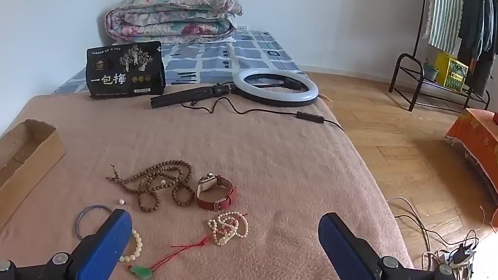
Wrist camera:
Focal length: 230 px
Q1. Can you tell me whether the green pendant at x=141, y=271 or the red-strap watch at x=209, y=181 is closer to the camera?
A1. green pendant

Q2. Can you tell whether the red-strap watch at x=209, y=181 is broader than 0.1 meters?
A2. no

